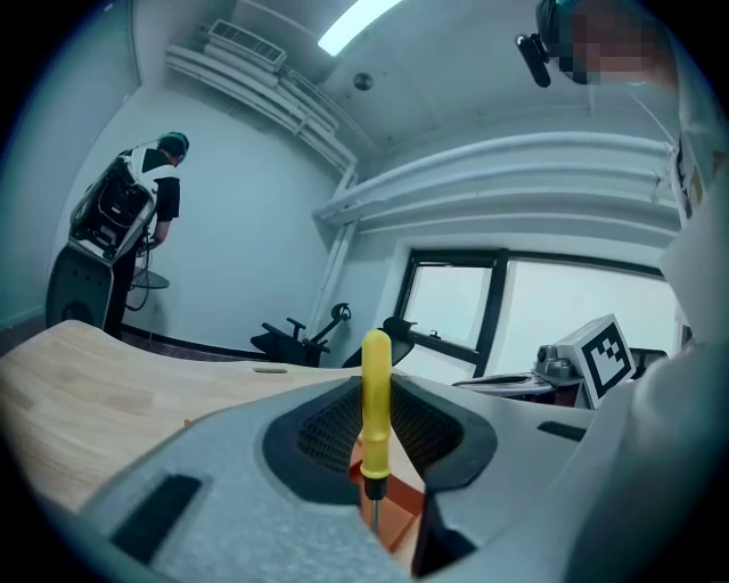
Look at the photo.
**Question:** Checking: how far is the screwdriver near (376, 399) from my camera right now? Tell me briefly.
**Answer:** Depth: 9.8 cm.

**Question:** Between pixel (320, 418) and pixel (468, 352), which is at greater depth? Tell me briefly.
**Answer:** The more distant is pixel (468, 352).

**Question:** Estimate depth: pixel (500, 349). Tell me briefly.
**Answer:** I'd say 109.0 cm.

**Question:** Which is farther from the spot the photo was taken from, pixel (409, 175) or pixel (469, 238)? Tell me briefly.
**Answer:** Pixel (469, 238), I'd say.

**Question:** What depth does the camera see pixel (222, 260) at? Tell me briefly.
**Answer:** Approximately 148.5 cm.

**Question:** Along the viewing direction, how far away is pixel (276, 401)? Tell me briefly.
**Answer:** Roughly 7.0 cm.

**Question:** The screwdriver near (376, 399) from pixel (320, 418), distance? Tell me briefly.
**Answer:** Approximately 4.4 cm.

**Question:** Give the 3D distance separating pixel (469, 238) and pixel (500, 349). Tell me briefly.
**Answer:** It's about 90.2 cm.

